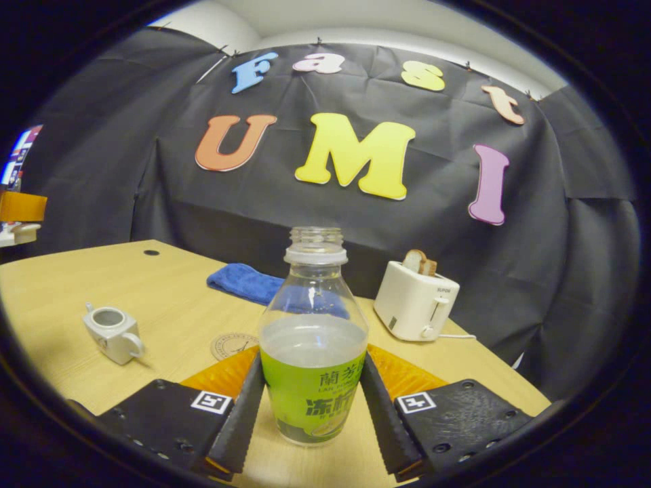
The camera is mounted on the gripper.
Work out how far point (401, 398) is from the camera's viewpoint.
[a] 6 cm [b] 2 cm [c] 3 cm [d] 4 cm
[a]
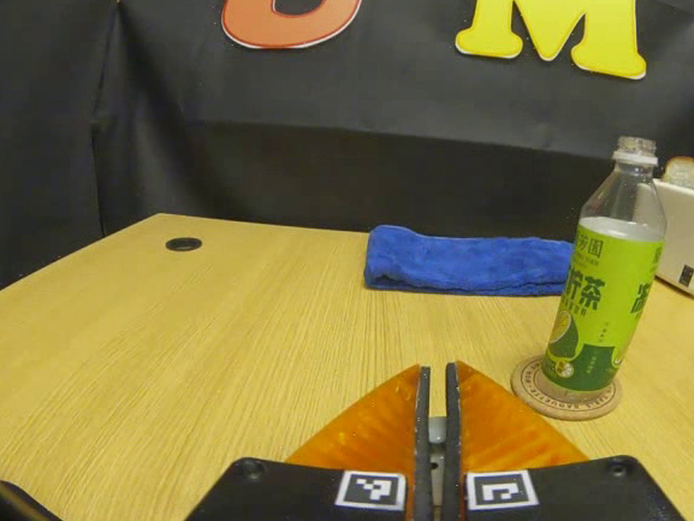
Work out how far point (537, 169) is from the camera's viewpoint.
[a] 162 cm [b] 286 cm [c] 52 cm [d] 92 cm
[c]
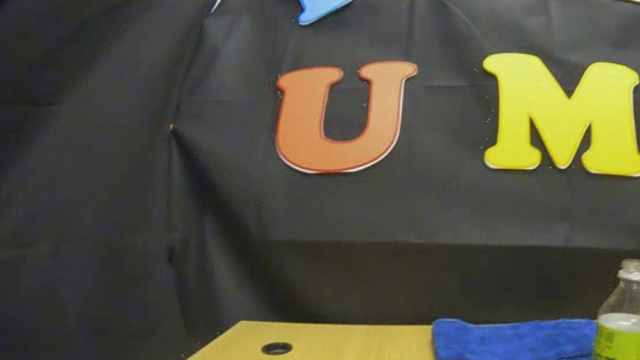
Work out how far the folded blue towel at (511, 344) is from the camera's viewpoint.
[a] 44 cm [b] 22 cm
[a]
